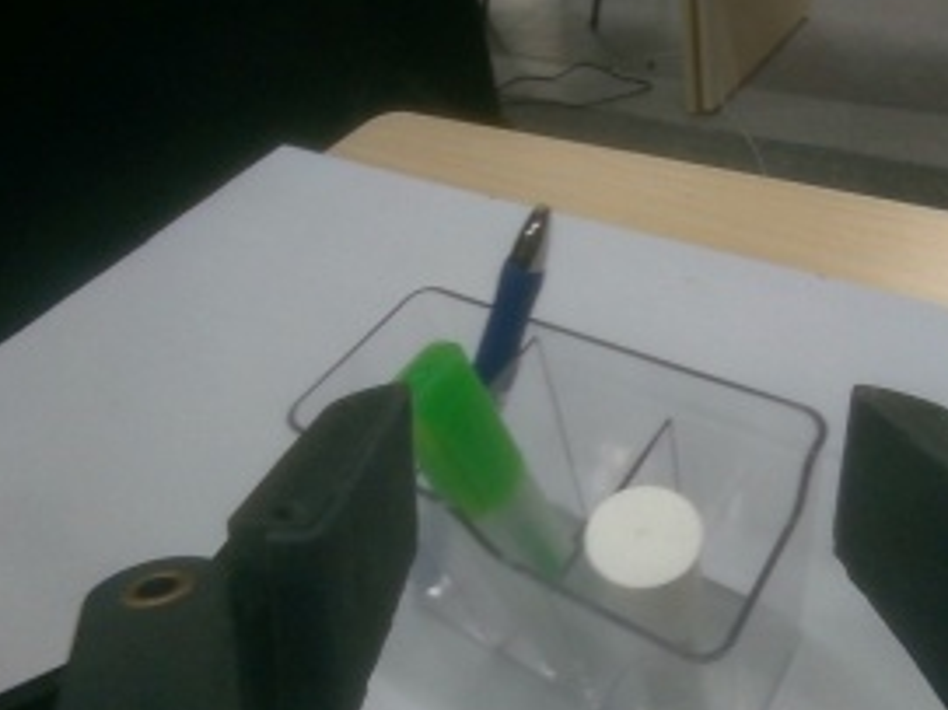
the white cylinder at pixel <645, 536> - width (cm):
2.4
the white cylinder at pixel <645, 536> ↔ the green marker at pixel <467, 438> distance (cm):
4.7
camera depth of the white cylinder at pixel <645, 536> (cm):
17.2
